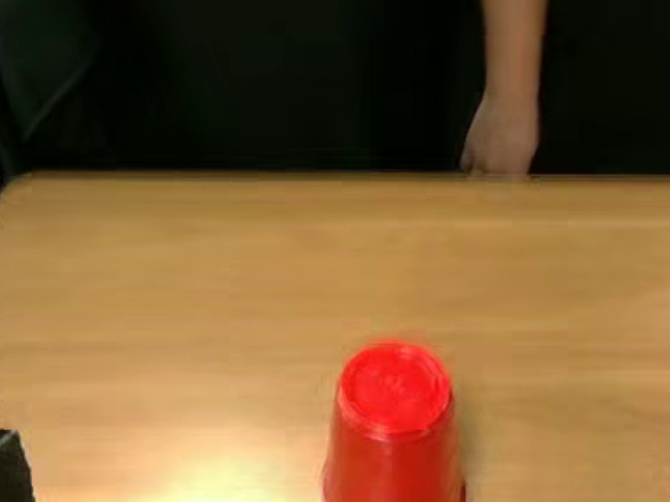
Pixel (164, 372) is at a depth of 52.6 centimeters.
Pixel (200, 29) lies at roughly 67.3 centimeters from the camera.
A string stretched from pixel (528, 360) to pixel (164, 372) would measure 27.4 centimeters.
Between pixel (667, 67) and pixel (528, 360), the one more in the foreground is pixel (528, 360).
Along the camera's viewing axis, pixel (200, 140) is 75.9 centimeters out.
